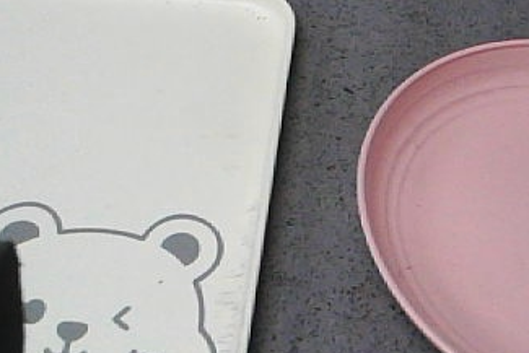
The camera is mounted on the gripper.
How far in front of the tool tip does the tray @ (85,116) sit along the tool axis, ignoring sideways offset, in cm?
Approx. 26.7 centimeters

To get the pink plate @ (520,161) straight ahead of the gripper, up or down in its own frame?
Down

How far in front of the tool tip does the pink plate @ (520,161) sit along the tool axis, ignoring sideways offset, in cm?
Approx. 24.6 centimeters

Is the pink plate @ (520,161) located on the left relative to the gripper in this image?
No

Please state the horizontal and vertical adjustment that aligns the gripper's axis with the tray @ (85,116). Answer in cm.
Left by 11.2 centimeters, down by 7.6 centimeters

